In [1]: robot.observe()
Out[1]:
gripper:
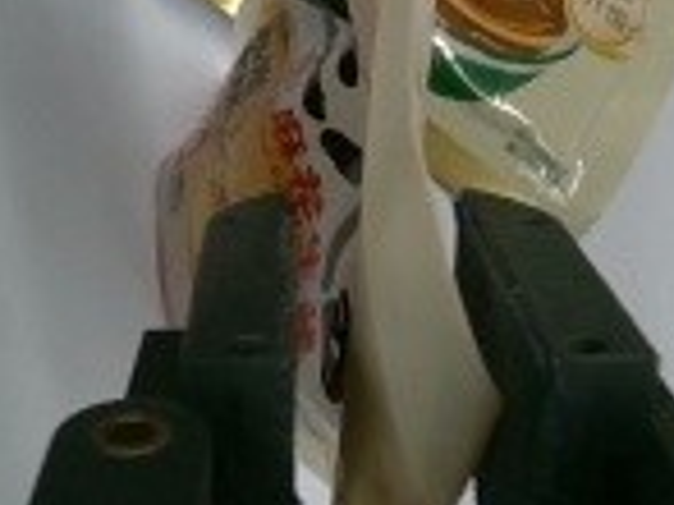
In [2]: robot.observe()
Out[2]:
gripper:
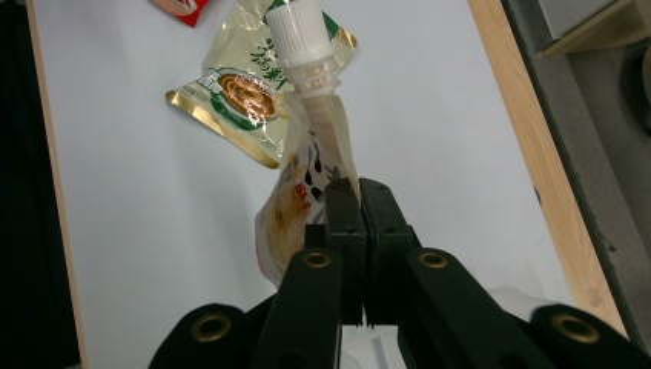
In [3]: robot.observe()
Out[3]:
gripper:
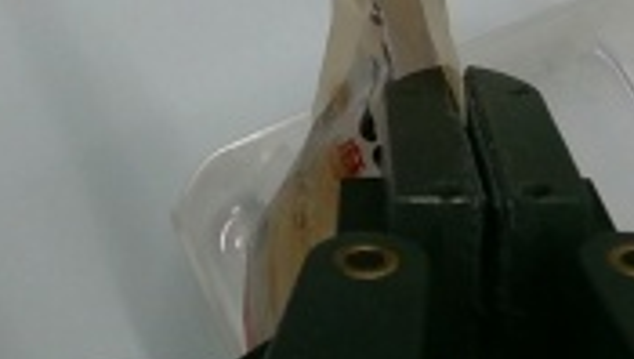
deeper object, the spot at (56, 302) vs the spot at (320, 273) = spot at (56, 302)
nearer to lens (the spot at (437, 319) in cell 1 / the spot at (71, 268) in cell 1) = spot at (437, 319) in cell 1
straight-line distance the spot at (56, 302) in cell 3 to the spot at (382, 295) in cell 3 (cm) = 24.9
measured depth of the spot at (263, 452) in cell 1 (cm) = 7.7
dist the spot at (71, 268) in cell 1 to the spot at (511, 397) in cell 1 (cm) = 15.7
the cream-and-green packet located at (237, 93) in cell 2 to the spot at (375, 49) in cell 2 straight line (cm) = 17.9
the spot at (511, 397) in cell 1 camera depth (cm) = 8.5
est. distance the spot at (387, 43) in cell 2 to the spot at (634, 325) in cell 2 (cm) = 147.7
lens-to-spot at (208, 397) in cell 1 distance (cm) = 7.6
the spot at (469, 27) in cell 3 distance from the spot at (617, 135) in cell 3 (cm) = 8.4
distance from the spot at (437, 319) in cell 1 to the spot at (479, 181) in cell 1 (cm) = 16.0
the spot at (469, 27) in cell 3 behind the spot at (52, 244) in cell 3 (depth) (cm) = 5.2
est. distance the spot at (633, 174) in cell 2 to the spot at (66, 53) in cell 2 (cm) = 184.2
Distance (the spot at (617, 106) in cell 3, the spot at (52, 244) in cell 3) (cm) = 24.6
